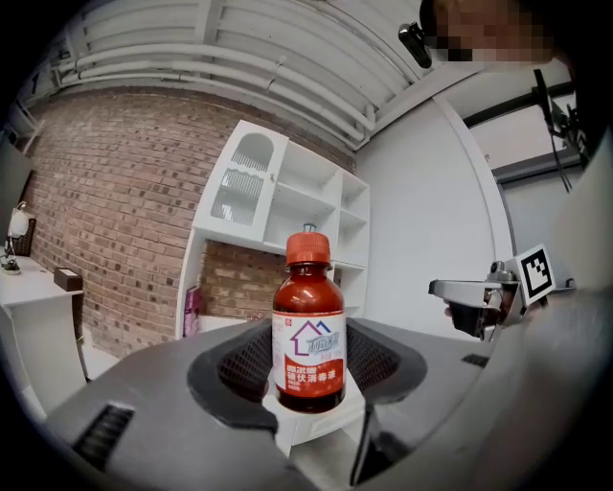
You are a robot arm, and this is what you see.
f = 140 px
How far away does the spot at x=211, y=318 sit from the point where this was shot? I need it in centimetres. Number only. 67.2
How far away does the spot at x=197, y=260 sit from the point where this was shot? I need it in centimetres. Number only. 62.6
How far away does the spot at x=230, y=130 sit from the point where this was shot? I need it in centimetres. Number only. 89.8
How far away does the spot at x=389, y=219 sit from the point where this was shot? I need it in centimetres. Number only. 105.8
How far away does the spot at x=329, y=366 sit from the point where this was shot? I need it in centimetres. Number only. 7.7
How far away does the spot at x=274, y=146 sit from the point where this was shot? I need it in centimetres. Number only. 70.1
